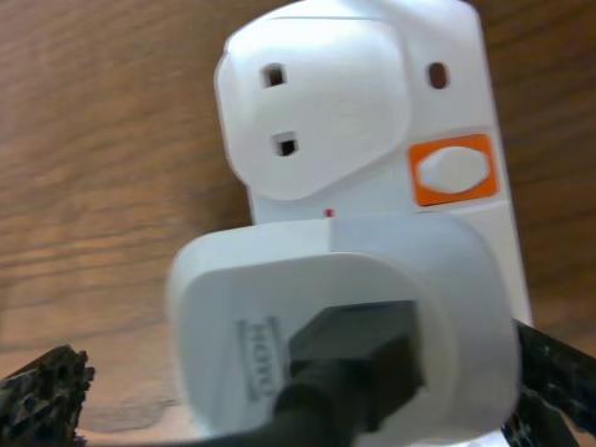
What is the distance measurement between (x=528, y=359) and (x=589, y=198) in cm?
6.5

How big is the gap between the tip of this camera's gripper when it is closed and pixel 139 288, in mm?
76

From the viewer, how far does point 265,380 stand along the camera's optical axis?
76mm

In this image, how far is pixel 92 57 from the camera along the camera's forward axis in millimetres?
149

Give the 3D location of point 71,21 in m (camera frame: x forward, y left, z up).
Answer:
(0.150, 0.089, 0.079)

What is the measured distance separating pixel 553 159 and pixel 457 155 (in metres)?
0.037

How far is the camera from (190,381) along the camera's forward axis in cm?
8.3

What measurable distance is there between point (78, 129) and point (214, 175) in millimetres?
61

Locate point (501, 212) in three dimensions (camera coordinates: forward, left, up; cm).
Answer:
(10.4, -5.0, 0.3)

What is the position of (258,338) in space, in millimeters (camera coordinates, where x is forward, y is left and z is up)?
(77, 8, -22)

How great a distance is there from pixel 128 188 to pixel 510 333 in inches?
5.13

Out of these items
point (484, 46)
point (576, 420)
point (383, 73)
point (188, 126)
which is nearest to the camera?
point (576, 420)

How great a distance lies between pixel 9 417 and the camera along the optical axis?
0.064m

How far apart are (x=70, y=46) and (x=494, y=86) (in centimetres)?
15.3

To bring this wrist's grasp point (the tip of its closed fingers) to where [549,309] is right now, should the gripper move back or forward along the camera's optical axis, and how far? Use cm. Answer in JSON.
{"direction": "forward", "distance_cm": 2.6}

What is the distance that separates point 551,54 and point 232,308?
113 millimetres

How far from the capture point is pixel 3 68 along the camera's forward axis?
6.22 inches

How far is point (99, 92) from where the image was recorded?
14.9 cm

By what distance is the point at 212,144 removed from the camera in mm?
140

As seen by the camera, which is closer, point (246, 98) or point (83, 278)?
point (246, 98)

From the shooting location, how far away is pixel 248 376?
7.7cm

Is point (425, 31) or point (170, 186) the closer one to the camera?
point (425, 31)

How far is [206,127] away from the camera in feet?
0.461

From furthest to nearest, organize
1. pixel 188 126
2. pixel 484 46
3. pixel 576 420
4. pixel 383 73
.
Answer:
1. pixel 188 126
2. pixel 484 46
3. pixel 383 73
4. pixel 576 420

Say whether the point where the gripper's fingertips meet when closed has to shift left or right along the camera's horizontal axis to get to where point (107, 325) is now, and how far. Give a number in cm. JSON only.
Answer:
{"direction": "left", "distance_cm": 6.7}

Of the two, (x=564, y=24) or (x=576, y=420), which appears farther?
(x=564, y=24)

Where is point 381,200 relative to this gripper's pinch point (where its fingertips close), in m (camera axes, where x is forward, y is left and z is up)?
(0.009, -0.028, 0.040)
